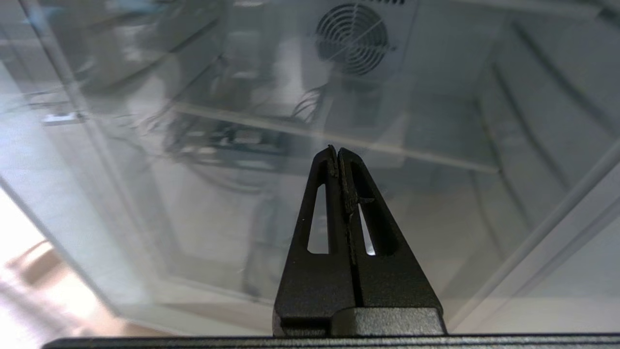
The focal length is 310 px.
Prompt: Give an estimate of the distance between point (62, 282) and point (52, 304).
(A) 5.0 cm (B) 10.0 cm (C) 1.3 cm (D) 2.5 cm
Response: D

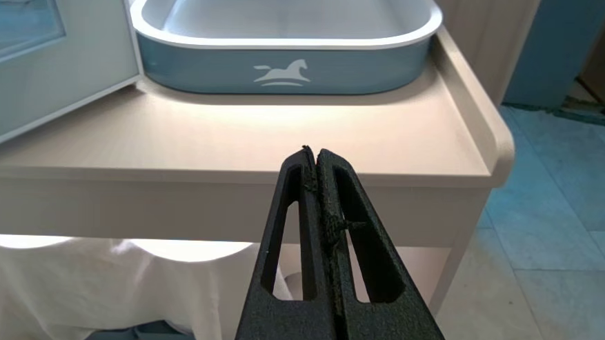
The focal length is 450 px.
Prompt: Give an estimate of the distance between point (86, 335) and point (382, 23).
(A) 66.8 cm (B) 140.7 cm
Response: A

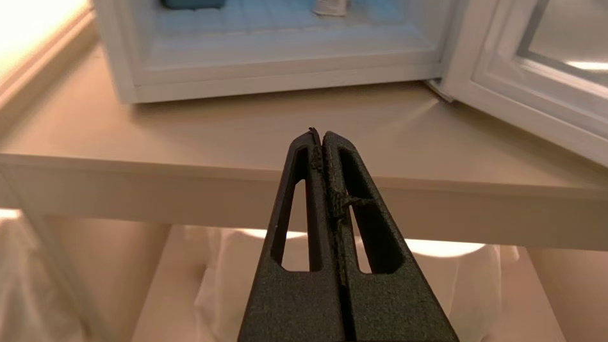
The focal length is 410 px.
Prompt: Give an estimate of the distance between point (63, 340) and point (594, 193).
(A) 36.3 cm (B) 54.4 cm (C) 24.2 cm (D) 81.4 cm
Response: D

